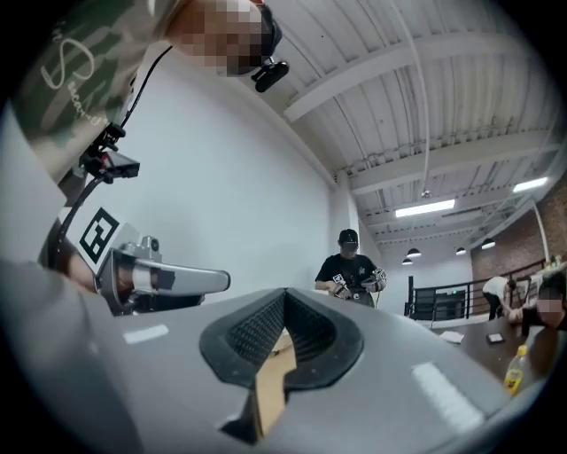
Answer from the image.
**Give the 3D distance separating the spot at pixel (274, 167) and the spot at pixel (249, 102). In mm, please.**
717 millimetres

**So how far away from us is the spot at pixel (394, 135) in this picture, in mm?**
1272 millimetres

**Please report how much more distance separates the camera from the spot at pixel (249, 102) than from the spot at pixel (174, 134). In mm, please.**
445 millimetres

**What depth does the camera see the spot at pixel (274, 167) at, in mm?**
1114 millimetres

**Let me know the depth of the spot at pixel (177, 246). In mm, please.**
517 millimetres

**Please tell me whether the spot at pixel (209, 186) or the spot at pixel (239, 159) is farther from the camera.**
The spot at pixel (239, 159)

